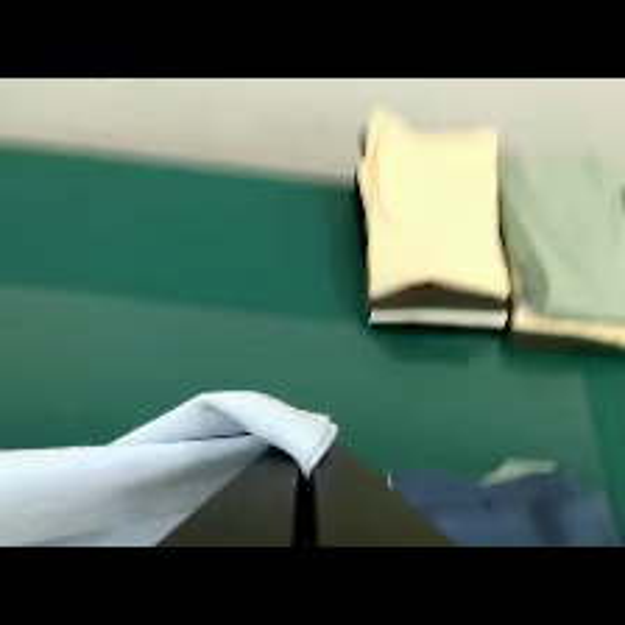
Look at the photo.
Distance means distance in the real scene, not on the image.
dist pixel (160, 403) to pixel (352, 528)? Round it.
Approximately 0.66 meters.

Estimate the camera's range to pixel (216, 380). Round it.
Maybe 0.77 meters.

Camera-to-pixel (280, 467) range? Round it.
Close to 0.14 meters.

